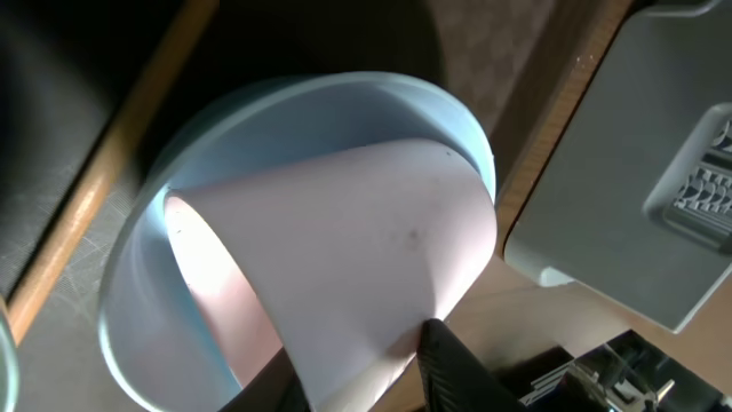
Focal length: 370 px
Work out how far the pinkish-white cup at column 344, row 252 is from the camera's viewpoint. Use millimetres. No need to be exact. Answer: 77 mm
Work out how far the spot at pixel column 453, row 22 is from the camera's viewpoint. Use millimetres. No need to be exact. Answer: 140 mm
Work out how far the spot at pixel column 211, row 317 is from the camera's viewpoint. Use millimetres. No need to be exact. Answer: 115 mm
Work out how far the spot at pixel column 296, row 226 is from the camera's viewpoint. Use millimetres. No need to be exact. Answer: 75 mm
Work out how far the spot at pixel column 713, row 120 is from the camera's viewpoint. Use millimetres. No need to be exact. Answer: 176 mm
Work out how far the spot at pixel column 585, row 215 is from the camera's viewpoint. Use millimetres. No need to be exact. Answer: 215 mm
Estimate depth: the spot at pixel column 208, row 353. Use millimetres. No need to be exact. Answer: 113 mm
